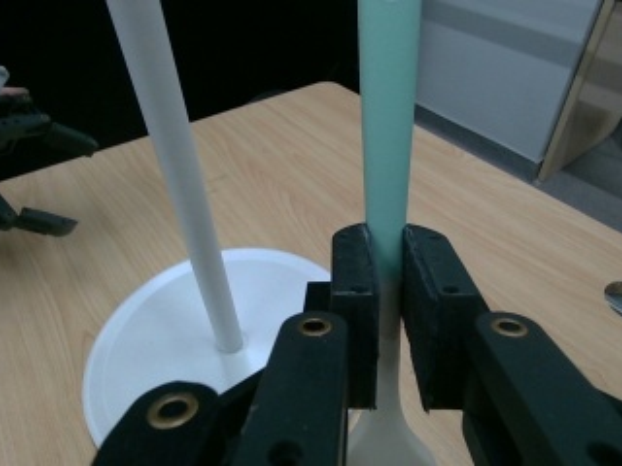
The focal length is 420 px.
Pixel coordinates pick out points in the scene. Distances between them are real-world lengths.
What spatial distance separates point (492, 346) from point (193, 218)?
191 millimetres

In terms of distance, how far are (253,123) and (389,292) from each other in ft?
1.780

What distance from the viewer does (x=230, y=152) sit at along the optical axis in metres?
0.557

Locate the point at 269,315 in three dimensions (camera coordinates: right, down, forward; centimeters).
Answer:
(-3.3, 6.7, 34.8)

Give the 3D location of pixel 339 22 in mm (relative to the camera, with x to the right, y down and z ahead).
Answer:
(106, -772, 1536)

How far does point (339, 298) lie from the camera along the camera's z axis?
0.248 ft

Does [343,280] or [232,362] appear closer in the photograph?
[343,280]

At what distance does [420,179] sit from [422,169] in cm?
2.3

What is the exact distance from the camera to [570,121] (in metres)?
1.346

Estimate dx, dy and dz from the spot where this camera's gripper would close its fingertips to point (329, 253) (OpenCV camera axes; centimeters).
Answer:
(0.0, 1.3, 30.1)

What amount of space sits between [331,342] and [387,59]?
0.051 m

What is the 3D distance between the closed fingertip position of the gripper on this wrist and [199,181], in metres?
0.136

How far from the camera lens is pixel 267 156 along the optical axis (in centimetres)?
54.7

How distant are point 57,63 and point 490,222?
4.169ft

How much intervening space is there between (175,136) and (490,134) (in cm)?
159.1

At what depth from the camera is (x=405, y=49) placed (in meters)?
0.074

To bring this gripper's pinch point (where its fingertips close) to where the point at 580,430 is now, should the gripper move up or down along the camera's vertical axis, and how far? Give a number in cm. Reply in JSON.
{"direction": "down", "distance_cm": 1.7}

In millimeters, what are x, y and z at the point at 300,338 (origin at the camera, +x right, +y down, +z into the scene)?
(-2, 17, 67)

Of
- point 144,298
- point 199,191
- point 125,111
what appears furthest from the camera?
point 125,111

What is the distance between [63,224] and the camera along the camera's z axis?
375 mm

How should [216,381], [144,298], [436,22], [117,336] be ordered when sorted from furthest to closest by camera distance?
[436,22], [144,298], [117,336], [216,381]

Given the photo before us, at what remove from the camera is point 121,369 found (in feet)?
1.046

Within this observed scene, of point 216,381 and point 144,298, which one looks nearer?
point 216,381

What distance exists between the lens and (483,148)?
5.268 feet

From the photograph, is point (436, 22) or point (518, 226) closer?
point (518, 226)

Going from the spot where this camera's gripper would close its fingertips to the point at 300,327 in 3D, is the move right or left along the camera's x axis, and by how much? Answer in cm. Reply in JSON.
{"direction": "left", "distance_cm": 2.1}

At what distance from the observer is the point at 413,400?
297 mm
